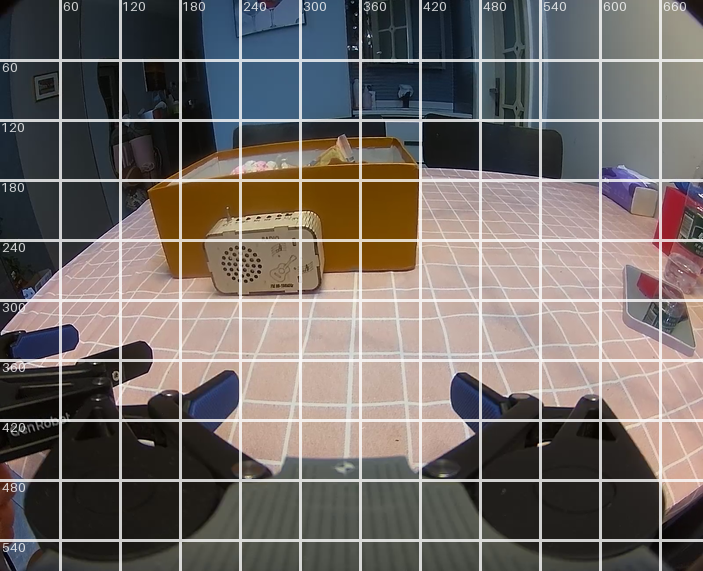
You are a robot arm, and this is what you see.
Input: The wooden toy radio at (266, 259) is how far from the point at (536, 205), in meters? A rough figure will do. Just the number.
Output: 0.51
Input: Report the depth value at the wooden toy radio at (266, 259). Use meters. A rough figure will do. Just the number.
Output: 0.30
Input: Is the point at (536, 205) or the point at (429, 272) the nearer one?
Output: point at (429, 272)
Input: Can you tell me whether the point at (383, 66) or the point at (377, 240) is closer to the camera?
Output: point at (377, 240)
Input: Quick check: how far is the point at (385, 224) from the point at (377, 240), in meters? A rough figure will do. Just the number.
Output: 0.02
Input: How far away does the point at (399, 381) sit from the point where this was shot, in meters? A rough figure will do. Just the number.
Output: 0.23
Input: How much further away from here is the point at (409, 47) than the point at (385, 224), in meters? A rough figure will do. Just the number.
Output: 1.76
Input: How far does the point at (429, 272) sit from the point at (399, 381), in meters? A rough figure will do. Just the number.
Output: 0.16
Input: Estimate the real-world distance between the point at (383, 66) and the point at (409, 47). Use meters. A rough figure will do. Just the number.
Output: 0.37
